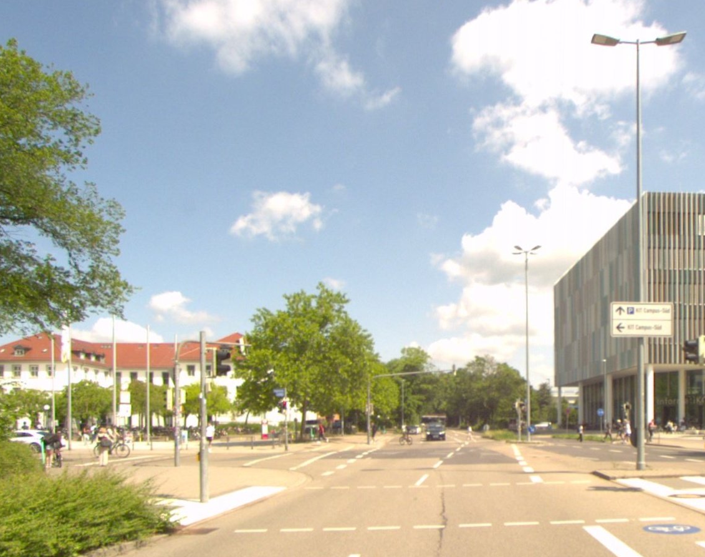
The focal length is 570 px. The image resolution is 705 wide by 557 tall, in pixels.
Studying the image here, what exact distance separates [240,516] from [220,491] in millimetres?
4072

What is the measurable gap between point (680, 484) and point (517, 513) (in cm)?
554

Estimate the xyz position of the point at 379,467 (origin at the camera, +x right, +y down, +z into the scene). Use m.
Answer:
(1.07, 7.16, 21.02)

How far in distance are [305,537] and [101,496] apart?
2.77m

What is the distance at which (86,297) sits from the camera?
83.2 ft

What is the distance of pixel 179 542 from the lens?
8399 mm

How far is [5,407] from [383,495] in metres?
11.3

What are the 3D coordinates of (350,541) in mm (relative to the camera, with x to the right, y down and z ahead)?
(-43, 3739, 7737)

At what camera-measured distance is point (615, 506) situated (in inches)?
363

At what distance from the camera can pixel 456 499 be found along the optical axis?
37.3 feet

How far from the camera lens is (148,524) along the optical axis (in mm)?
8113

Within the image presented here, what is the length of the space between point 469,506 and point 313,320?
35.6 m

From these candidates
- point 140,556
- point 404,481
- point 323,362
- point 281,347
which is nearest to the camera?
point 140,556

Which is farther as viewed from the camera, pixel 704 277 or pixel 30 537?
pixel 704 277

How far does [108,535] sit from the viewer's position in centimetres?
739

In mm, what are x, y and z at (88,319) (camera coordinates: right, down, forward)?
(-10772, 2044, 26890)

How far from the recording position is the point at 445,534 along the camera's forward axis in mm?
7933

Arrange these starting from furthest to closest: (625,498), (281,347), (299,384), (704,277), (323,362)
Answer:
1. (704,277)
2. (323,362)
3. (281,347)
4. (299,384)
5. (625,498)

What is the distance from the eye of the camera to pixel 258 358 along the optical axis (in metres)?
41.9

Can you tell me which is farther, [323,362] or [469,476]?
[323,362]

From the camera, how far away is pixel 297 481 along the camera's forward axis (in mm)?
16846

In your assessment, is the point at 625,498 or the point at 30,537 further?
the point at 625,498

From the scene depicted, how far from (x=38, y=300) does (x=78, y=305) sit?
14.3ft
